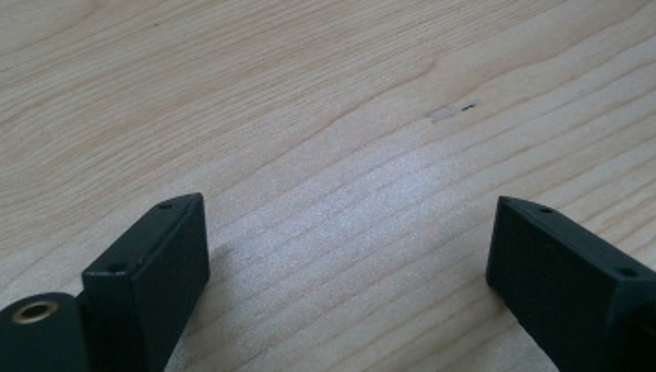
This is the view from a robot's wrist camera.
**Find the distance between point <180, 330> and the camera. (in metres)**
Roughly 0.075 metres.

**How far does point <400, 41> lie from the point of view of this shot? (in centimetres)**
15.0 centimetres, roughly.

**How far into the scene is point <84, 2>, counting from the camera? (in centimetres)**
Estimated at 15.4 centimetres.

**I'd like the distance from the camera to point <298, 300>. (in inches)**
The camera is 4.0 inches from point <298, 300>.

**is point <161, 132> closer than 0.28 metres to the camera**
yes

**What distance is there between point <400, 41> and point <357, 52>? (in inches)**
They're about 0.7 inches apart.

